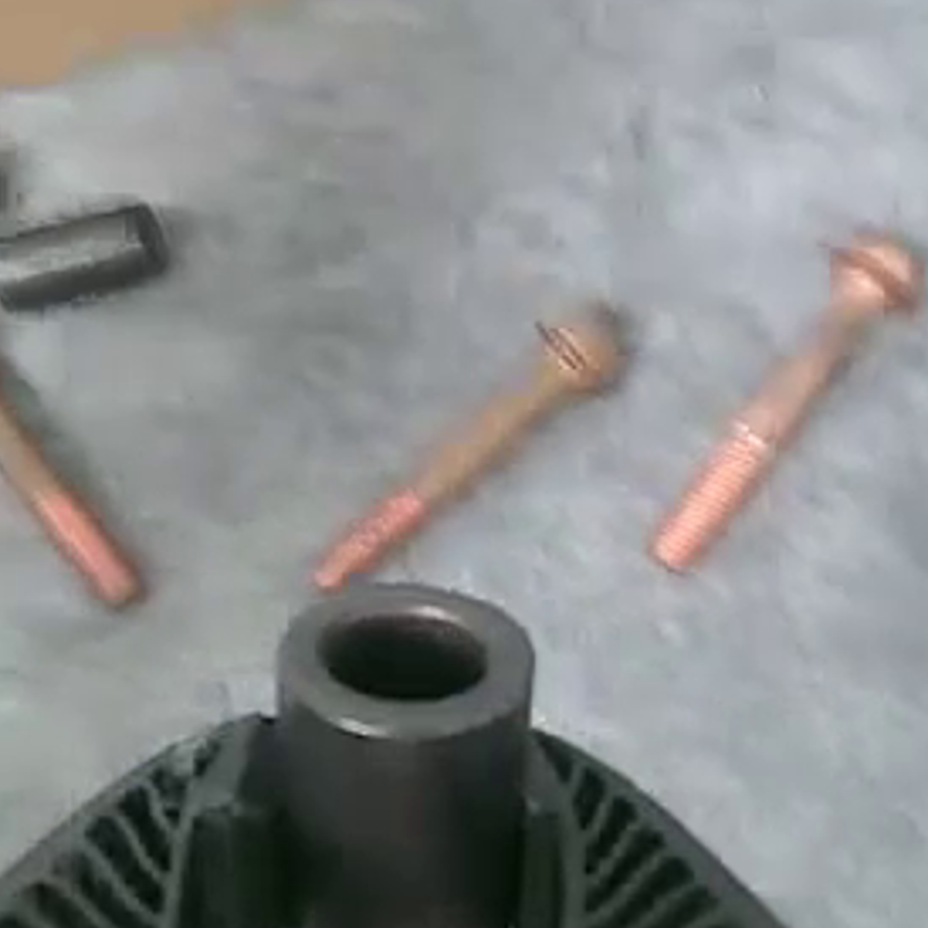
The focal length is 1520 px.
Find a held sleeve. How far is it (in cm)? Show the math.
Location: (401, 811)
Opposite edges: (292, 828), (518, 835)
Apparent size = √((518 − 292)² + (835 − 828)²) = 226 px
Physical size ≈ 1.8 cm
Depth = focal length × physical size ÷ apparent size = 1520 × 1.8 ÷ 226 = 12.1 cm
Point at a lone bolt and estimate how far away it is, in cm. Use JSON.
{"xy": [22, 455], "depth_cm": 31.3}
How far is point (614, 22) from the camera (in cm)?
32.5
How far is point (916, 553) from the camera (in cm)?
28.5
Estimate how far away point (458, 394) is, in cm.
31.0
